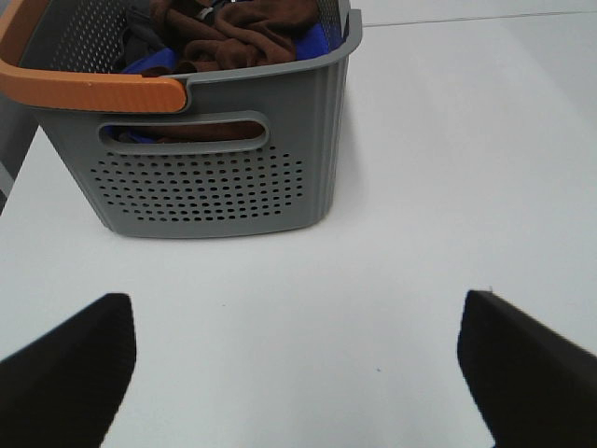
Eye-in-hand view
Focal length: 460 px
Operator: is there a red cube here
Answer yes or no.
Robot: no
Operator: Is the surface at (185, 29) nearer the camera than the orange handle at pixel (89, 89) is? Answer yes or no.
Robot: no
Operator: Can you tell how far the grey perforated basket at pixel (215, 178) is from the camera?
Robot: 37.2 cm
